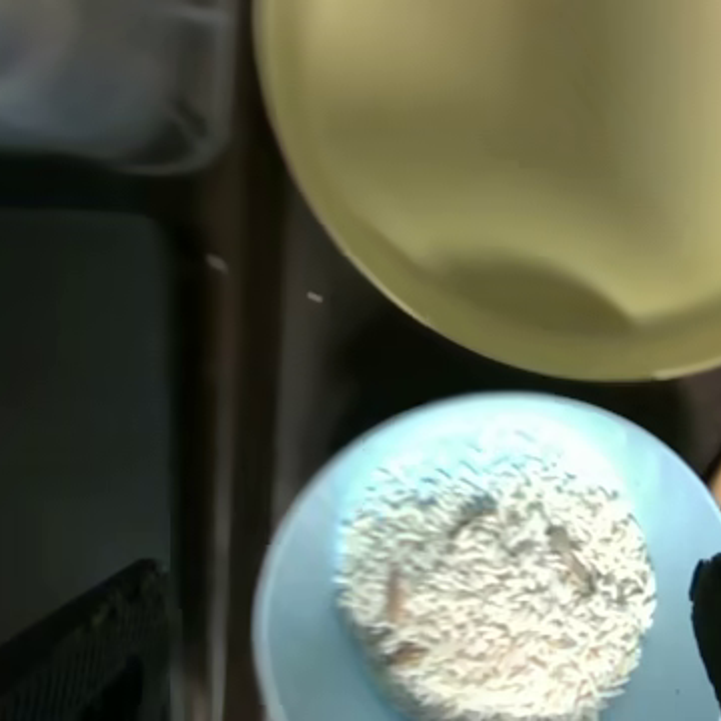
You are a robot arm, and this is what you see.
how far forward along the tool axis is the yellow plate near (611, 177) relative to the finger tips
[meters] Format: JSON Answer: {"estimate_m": 0.124}
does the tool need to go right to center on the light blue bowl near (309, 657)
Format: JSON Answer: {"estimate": false}
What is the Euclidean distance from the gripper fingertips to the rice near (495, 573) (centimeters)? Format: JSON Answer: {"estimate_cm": 10.2}
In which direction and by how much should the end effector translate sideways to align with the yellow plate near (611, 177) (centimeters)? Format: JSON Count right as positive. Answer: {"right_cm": 5.3}
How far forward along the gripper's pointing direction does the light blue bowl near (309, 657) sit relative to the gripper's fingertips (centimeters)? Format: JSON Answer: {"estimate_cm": 5.5}
